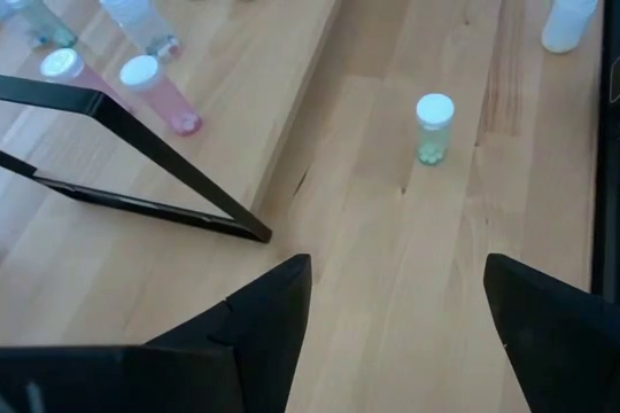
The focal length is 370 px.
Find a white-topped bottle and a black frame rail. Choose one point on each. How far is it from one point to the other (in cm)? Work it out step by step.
White-topped bottle: pixel (434, 108), depth ≈ 26.1 cm
Black frame rail: pixel (87, 102), depth ≈ 14.0 cm
Difference in the image plane ≈ 15.9 cm
Depth difference = 26.1 − 14.0 = 12.1 cm
Total distance = √(difference in the image plane² + depth difference²) = √(15.9² + 12.1²) = 20.0 cm
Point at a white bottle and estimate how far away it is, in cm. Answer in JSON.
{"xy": [559, 45], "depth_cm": 33.7}
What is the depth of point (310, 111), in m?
0.352
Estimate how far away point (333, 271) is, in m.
0.287
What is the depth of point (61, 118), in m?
0.388
